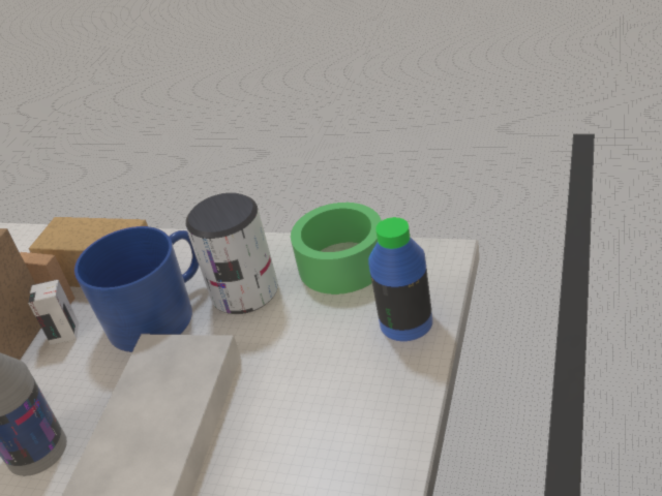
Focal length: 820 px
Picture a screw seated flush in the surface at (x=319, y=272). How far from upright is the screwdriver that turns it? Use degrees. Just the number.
90
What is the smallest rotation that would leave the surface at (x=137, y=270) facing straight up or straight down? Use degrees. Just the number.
88
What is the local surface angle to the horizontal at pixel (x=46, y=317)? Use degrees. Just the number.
90
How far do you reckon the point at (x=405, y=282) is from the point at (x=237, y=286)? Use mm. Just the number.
185
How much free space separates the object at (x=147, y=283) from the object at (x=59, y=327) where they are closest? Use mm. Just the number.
30
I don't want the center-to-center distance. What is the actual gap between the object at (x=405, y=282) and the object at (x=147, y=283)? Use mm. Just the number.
200
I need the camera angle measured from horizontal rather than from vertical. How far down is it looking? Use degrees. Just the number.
38
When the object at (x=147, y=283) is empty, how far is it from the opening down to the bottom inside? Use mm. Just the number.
82
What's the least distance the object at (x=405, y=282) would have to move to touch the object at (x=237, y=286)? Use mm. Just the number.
122
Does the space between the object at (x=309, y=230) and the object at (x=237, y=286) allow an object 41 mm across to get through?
No.
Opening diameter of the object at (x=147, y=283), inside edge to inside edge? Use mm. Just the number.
94
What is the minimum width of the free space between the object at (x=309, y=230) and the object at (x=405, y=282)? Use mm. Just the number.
45
